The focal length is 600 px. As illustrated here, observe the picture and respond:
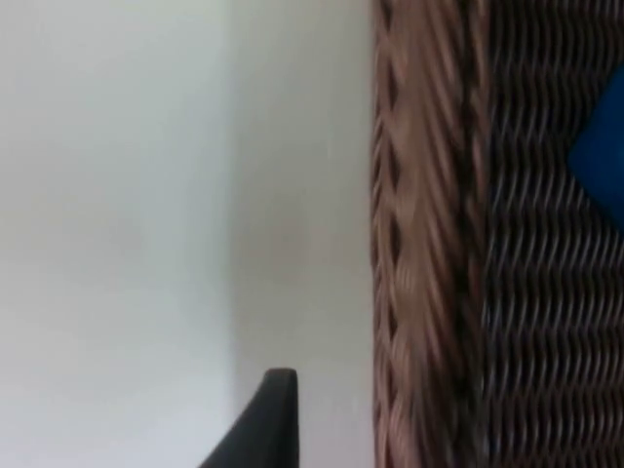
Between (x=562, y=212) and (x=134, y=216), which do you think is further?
(x=562, y=212)

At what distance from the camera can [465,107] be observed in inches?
5.41

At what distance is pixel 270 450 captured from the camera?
0.12 m

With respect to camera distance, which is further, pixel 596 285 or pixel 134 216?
pixel 596 285

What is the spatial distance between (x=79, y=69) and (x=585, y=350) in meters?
0.20

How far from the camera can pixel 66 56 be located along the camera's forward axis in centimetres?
16.7

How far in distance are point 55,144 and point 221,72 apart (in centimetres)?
5.4

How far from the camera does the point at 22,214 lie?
163 mm

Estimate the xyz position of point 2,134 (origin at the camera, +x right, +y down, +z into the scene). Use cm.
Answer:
(-8.4, -3.0, 16.1)

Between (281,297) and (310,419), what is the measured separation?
0.138 ft

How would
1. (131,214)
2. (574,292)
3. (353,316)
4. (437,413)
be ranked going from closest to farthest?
(437,413) → (131,214) → (353,316) → (574,292)

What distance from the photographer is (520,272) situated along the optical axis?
0.22 meters

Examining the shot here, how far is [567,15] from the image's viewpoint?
0.745ft

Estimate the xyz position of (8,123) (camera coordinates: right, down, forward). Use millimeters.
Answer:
(-82, -32, 161)

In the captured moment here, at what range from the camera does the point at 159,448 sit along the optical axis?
17.9cm

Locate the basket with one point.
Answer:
(419, 235)

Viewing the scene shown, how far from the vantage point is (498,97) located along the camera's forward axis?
0.695 feet

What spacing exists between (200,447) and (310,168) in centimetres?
9.5
